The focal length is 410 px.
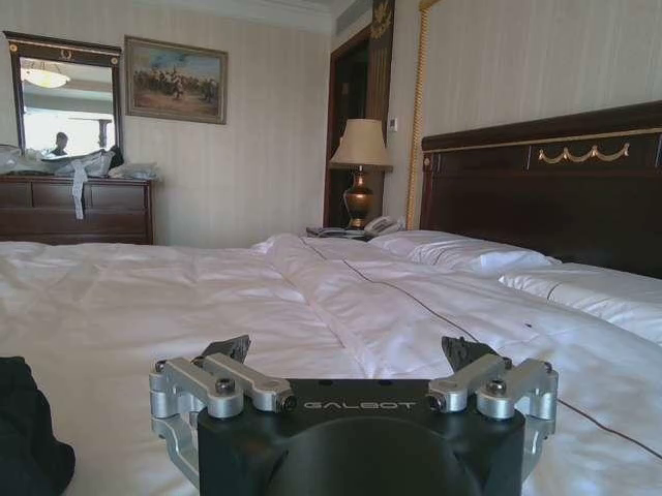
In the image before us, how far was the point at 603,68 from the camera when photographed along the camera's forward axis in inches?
55.56

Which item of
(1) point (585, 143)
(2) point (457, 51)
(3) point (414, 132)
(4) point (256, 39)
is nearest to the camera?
(1) point (585, 143)

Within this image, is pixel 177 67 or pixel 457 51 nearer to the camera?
pixel 457 51

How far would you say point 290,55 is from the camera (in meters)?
3.72

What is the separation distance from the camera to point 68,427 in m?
0.50

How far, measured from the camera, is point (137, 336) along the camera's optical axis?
2.521 ft

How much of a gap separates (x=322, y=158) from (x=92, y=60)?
81.53 inches

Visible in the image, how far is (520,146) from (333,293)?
120.0cm

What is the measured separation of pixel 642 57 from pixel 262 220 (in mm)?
3090

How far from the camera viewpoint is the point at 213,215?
12.246 ft

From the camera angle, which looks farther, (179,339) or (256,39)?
(256,39)

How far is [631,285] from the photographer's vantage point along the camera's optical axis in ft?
3.38

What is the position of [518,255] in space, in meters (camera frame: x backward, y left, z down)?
(-1.536, -0.733, 0.016)

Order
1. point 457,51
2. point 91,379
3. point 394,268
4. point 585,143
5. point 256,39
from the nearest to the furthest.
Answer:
point 91,379 → point 394,268 → point 585,143 → point 457,51 → point 256,39

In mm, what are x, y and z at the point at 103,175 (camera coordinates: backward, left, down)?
(-2997, 1654, -570)

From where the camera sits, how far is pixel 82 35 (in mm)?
3140

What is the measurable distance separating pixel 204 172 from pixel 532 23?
2777mm

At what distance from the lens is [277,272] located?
137.6 centimetres

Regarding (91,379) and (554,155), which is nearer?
(91,379)

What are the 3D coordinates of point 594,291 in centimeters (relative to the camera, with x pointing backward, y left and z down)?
(-96.8, -64.7, 9.8)

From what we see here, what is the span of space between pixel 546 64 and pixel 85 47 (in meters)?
3.24

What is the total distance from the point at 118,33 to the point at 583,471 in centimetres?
394.4

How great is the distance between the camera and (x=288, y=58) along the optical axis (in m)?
3.71
